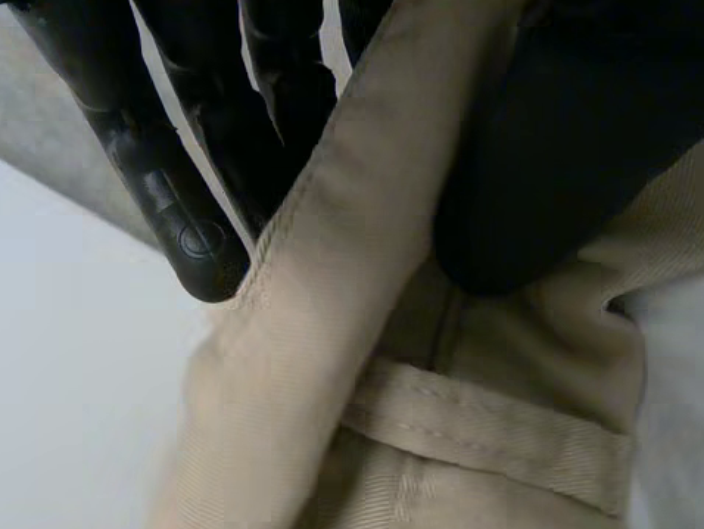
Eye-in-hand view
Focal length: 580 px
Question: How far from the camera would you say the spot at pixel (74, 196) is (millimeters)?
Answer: Roughly 499 mm.

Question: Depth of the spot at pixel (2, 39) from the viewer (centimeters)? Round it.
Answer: Roughly 46 cm.

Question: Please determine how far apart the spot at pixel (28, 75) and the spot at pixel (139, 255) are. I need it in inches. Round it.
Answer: Roughly 7 in.

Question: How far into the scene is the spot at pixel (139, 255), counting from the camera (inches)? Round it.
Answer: Roughly 19 in.

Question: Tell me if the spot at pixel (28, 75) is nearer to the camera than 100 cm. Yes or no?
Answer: Yes.

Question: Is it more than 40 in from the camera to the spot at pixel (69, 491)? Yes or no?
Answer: No.

